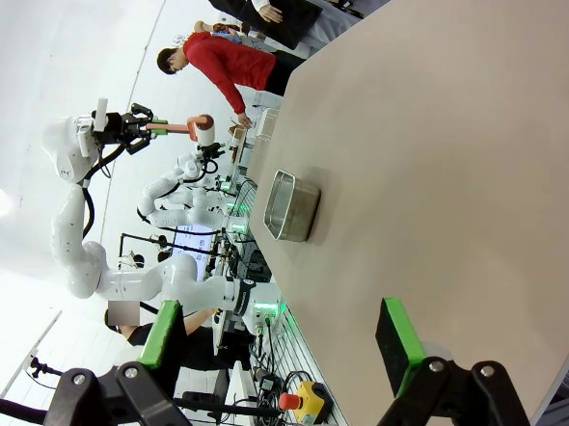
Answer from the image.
Depth estimate for pixel (407,422), please. Give it in cm. Tell me briefly.
Answer: 7.3cm or so.
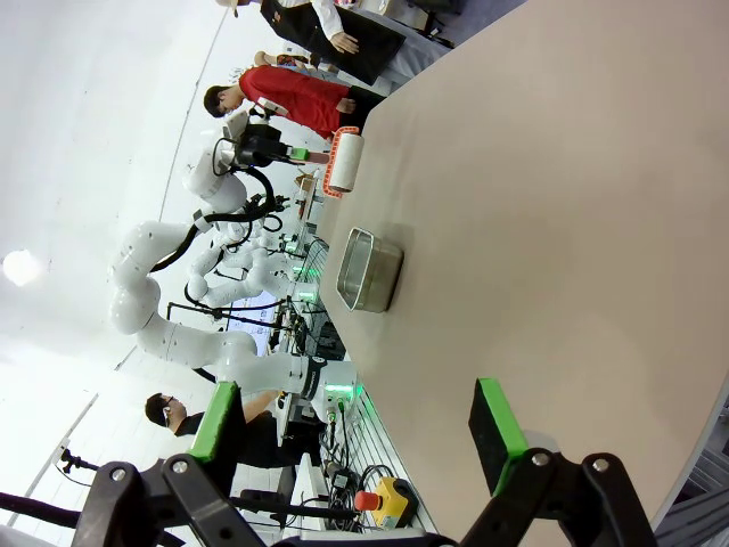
Depth estimate for pixel (392,264), please. Give it in cm. Tell me briefly.
Answer: 63.2cm or so.
